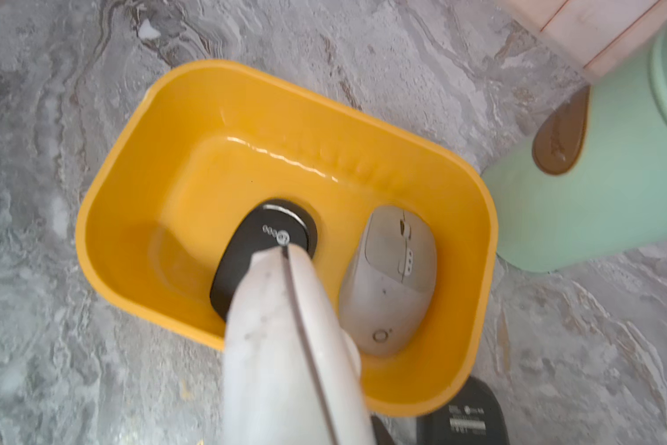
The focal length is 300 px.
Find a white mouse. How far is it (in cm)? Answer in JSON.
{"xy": [391, 274], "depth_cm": 20.6}
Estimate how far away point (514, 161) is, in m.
0.231
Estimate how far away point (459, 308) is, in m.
0.199
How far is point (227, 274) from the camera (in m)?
0.200
